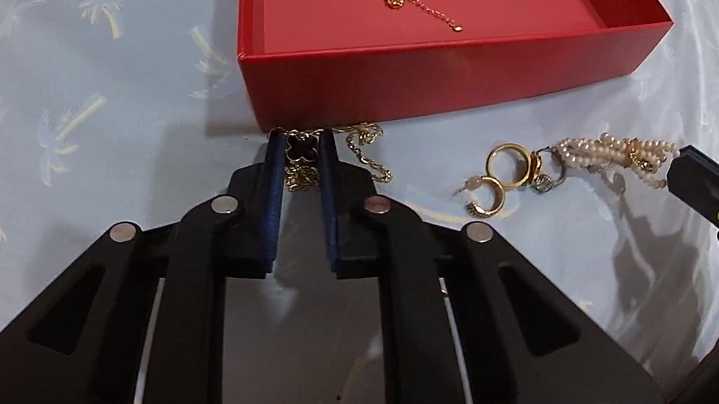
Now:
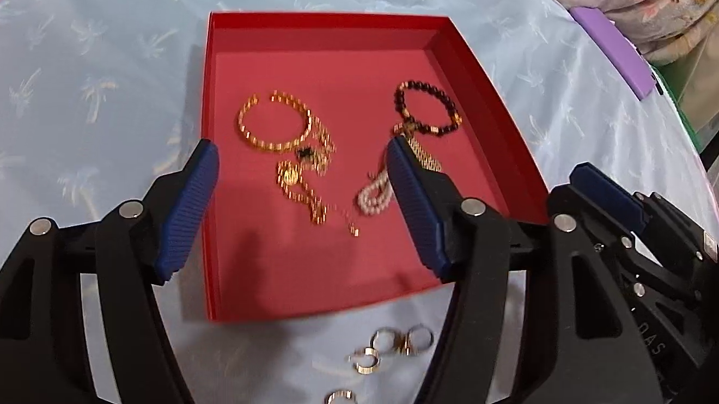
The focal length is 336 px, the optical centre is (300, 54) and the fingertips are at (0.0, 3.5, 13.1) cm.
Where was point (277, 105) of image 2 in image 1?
out of view
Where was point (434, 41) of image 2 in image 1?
out of view
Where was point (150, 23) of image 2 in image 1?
out of view
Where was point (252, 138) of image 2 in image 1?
out of view
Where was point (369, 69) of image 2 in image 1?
out of view
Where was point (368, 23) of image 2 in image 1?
out of view
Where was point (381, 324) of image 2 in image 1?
[495, 140]
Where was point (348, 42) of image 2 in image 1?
out of view
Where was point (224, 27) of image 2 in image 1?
out of view
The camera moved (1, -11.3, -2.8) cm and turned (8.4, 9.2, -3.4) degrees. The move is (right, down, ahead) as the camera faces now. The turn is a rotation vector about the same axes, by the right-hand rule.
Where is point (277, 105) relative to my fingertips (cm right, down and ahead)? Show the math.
In image 1: out of view, so can't triangulate
Depth: about 28.1 cm
Right of the camera = (x - centre x) * depth / focal length = (277 - 300) * 28.1 / 336 = -1.9 cm
Down from the camera = (y - centre y) * depth / focal length = (105 - 54) * 28.1 / 336 = 4.3 cm
From the fingertips = (right, down, depth) - fingertips = (-1.9, 4.3, 28.1) - (0.0, 3.5, 13.1) = (-1.9, 0.8, 15.0) cm
Between the fingers? no
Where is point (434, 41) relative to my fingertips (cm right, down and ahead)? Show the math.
In image 1: out of view, so can't triangulate
Depth: about 34.8 cm
Right of the camera: about 14.8 cm
Down from the camera: about -1.5 cm
From the fingertips = (right, down, depth) - fingertips = (14.8, -1.5, 34.8) - (0.0, 3.5, 13.1) = (14.8, -5.0, 21.7) cm
Between the fingers? no
